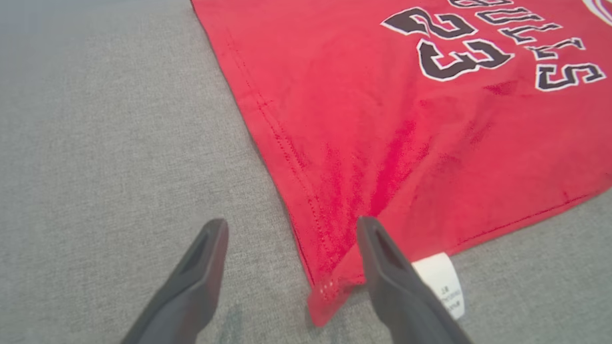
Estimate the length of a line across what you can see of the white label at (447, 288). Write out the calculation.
Physical span ~ 3.2 cm
Opposite edges: (427, 257), (464, 312)
Span in pixels = sqrt((464 - 427)**2 + (312 - 257)**2) = 66 px
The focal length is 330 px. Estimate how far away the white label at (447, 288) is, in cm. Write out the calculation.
Depth = focal length * physical span / span in pixels = 330 * 3.2 / 66 = 16.0 cm
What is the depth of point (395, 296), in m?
0.08
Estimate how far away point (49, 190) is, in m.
0.18
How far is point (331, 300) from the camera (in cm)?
13.5
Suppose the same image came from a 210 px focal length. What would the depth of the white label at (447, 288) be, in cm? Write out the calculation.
Depth = focal length * physical span / span in pixels = 210 * 3.2 / 66 = 10.2 cm
